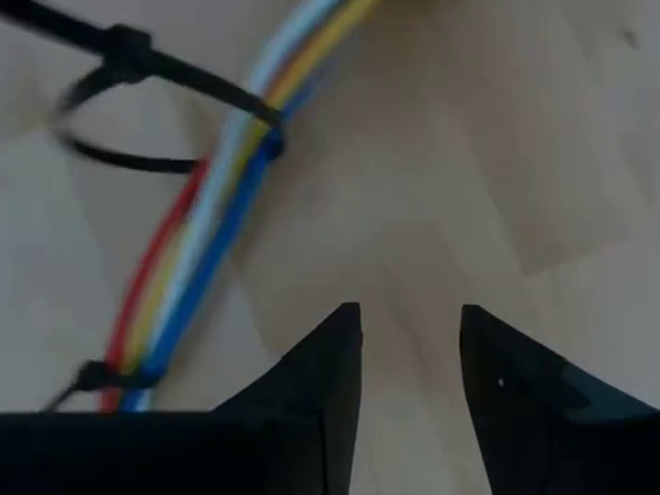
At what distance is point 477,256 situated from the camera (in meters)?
0.143

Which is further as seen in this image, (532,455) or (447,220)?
(447,220)

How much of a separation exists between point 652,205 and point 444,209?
2.59 inches

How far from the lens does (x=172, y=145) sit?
15.9 cm

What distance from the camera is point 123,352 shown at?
0.154 metres

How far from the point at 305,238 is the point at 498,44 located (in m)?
0.090

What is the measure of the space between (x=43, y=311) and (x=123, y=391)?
0.043m

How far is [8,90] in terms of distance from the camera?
0.551ft

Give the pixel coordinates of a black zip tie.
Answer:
[142, 102]

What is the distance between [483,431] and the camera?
8.4cm

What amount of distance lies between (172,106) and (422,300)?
108 mm

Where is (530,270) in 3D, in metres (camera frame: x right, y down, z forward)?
(0.065, 0.007, 0.141)

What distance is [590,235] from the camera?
0.453 feet

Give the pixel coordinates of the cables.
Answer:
(202,227)

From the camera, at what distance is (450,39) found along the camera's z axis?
0.145 metres

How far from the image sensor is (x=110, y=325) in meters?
0.161

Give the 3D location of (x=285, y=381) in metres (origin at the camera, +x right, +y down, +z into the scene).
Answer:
(-0.007, 0.020, 0.069)

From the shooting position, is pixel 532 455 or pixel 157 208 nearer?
pixel 532 455
